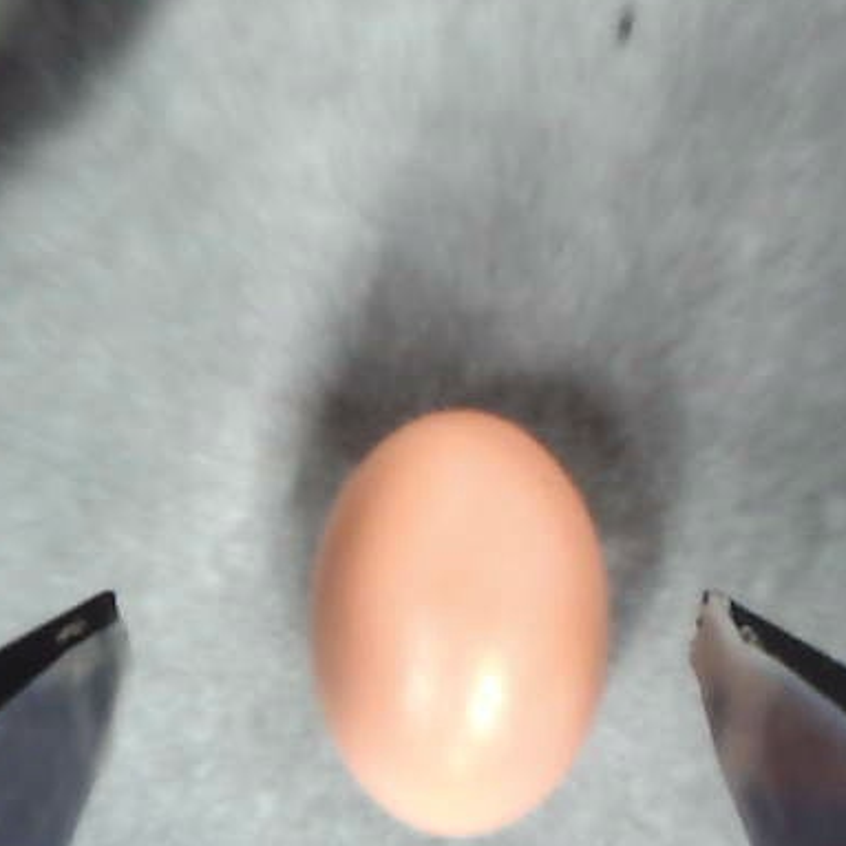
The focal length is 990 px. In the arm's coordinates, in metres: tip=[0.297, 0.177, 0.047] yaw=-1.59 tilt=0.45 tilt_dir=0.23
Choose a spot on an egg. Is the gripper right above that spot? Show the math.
Egg: pixel (460, 619)
Going straight down, the gripper lands at: (412, 617)
Gap right in the image ≈ 0.007 m
Gap up in the image ≈ 0.000 m
Image right, in the arm's axes = (cos(yaw), sin(yaw)) = (cos(-1.59), sin(-1.59)) = (-0.019, -1.000)
Image up, in the arm's axes = (-sin(yaw), cos(yaw)) = (1.000, -0.019)
Move = gap right × image right + gap up × image up = 0.007 × (-0.019, -1.000) + 0.000 × (1.000, -0.019) = (0.000, -0.007) m
New position = tip + move = (0.297, 0.177) + (0.000, -0.007) = (0.297, 0.170) m
Length of the move = √(0.000² + (-0.007)²) = 0.007 m
Lined up (within 0.02 m)? 0.007 < 0.02, so yes
